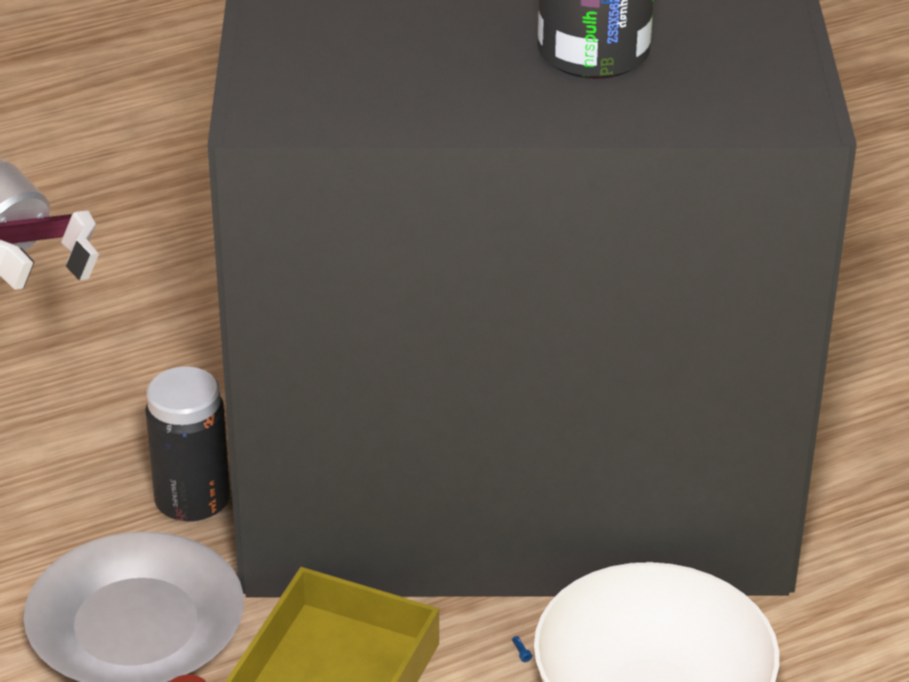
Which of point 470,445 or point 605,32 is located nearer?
point 605,32

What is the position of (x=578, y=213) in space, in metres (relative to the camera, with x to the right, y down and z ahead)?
(0.082, -0.085, 1.543)

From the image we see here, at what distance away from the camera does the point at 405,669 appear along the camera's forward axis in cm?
165.8

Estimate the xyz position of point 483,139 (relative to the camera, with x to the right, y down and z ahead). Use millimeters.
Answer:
(19, -131, 1517)

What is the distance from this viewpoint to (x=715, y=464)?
5.526ft

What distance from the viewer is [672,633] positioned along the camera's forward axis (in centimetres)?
172.1

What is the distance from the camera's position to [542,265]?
157.0 cm

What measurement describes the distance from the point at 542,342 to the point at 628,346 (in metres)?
0.060

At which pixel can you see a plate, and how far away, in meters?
(133, 608), 1.747 meters

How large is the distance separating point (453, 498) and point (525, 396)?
11.0cm

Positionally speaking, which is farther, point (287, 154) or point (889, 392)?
point (889, 392)

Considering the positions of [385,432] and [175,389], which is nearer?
[385,432]

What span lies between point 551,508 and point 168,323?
470 mm

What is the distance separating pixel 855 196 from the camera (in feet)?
7.156

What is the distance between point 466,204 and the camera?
5.045 ft

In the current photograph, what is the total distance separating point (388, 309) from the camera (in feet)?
5.222

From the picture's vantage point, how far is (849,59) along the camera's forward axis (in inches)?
93.36

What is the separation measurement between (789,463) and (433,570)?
0.279 meters

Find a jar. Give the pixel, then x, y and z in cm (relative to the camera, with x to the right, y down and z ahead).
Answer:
(187, 444), at (-20.3, 7.9, 177.0)
